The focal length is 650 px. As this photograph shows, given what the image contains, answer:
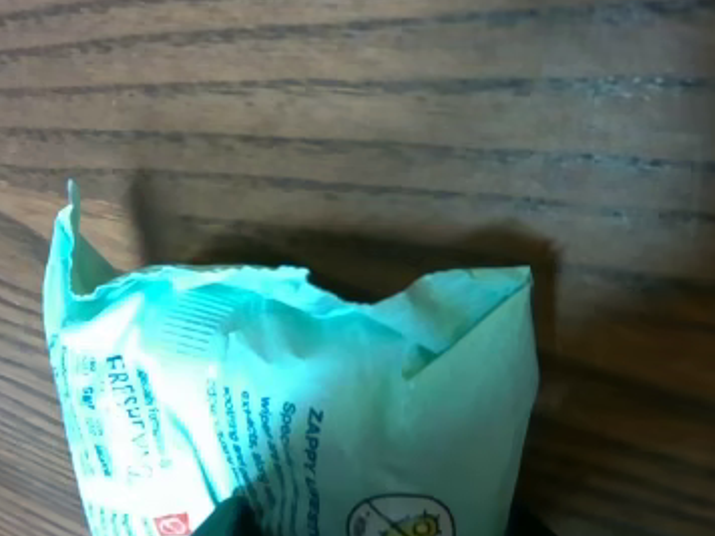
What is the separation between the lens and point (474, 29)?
79mm

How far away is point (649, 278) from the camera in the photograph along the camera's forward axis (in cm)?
7.8

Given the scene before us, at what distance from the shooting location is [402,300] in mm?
83

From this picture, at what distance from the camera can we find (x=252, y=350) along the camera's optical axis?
0.09m

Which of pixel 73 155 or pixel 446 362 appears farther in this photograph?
pixel 73 155

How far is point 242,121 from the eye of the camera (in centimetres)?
10.0

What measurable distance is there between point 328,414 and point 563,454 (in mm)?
36

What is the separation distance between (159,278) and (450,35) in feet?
0.18

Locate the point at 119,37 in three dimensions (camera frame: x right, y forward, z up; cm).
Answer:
(-3.7, 10.6, 3.6)

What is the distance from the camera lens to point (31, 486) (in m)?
0.16

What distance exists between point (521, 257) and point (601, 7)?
3.1 cm

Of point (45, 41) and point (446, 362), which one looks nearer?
point (446, 362)

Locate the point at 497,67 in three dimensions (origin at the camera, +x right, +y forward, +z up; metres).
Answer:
(0.017, 0.079, 0.024)

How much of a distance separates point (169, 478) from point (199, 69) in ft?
0.21

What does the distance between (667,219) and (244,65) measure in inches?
2.43

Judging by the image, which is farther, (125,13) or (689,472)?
(125,13)

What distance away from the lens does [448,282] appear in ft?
0.27

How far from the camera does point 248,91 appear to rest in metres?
0.10

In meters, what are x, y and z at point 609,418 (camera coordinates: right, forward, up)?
(0.034, 0.085, -0.020)

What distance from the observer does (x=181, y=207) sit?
110 millimetres
